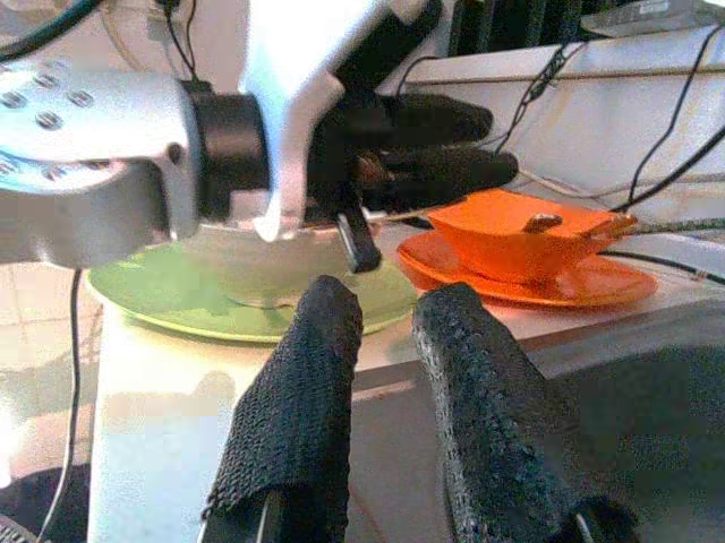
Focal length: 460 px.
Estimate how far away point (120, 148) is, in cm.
13.4
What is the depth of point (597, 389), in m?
0.299
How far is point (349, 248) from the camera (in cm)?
16.7
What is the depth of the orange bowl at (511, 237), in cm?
36.9
